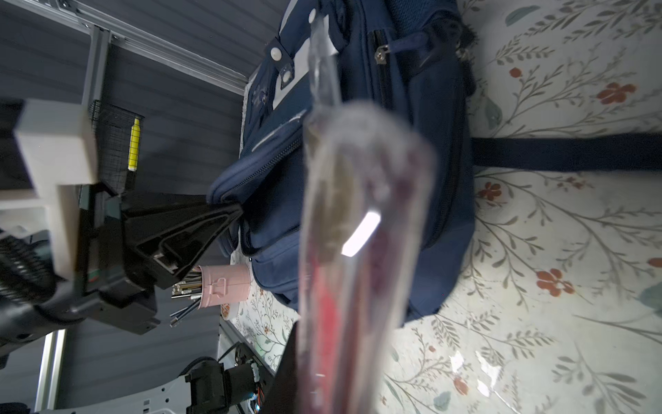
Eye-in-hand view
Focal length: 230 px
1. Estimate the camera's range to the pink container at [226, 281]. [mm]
569 mm.
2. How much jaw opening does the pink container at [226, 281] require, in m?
0.109 m.
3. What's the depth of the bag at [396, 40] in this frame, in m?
0.184 m.
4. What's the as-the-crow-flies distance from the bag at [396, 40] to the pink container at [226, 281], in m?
0.568 m.
